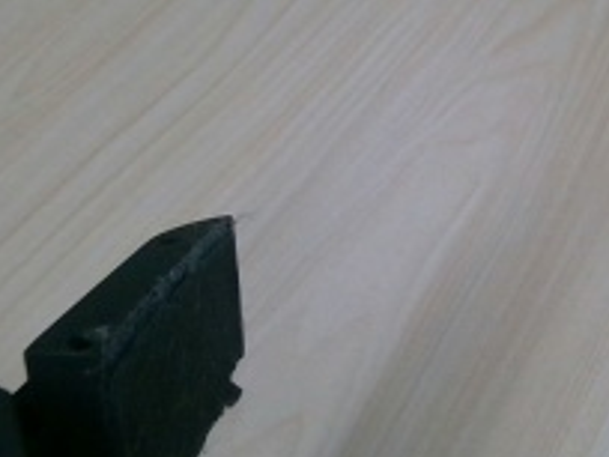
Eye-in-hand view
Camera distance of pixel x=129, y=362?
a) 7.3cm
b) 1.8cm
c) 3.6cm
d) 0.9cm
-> a
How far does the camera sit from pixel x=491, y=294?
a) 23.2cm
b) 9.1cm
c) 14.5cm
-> a
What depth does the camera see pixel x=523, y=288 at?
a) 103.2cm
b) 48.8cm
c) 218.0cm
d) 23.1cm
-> d
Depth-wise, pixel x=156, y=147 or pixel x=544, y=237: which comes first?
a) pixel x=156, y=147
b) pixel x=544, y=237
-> b
